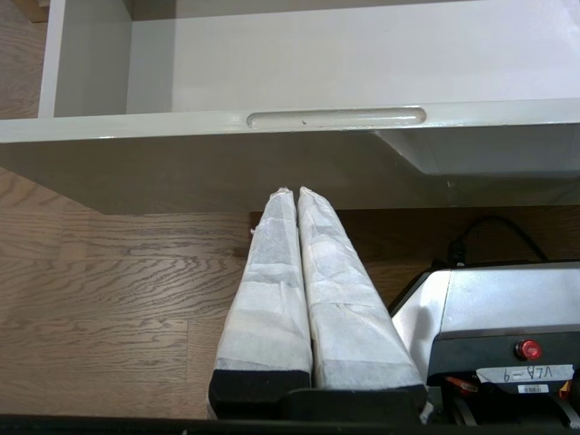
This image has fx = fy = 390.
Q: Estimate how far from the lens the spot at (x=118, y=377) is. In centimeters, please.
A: 81
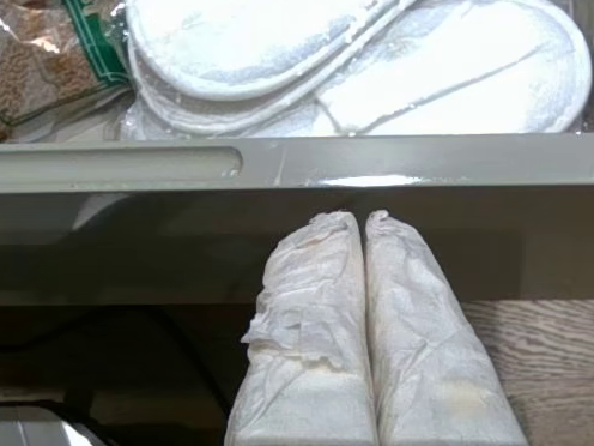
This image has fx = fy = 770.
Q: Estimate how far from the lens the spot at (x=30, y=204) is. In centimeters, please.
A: 27
